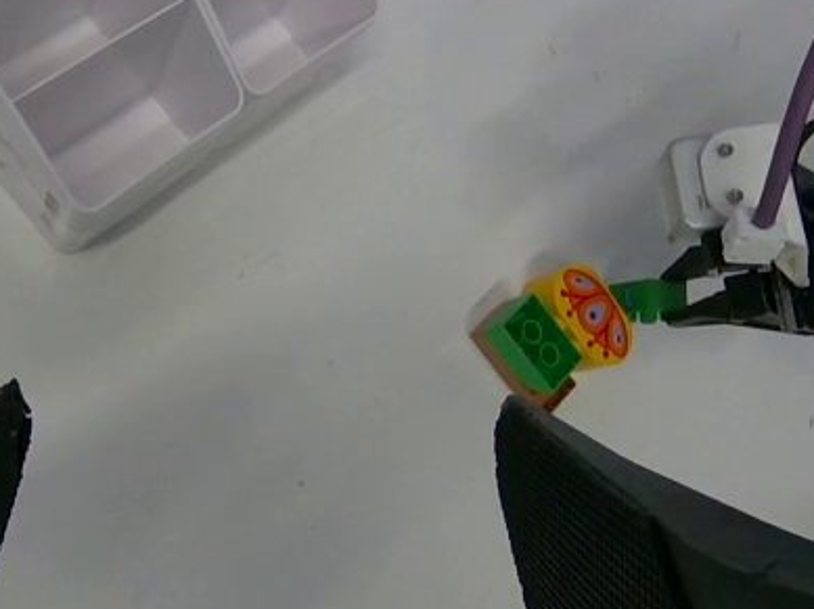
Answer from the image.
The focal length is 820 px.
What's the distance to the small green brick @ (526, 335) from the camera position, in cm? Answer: 45.3 cm, roughly.
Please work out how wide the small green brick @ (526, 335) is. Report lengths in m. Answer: I'd put it at 0.038 m.
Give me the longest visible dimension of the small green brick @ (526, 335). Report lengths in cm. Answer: I make the small green brick @ (526, 335) about 5.3 cm.
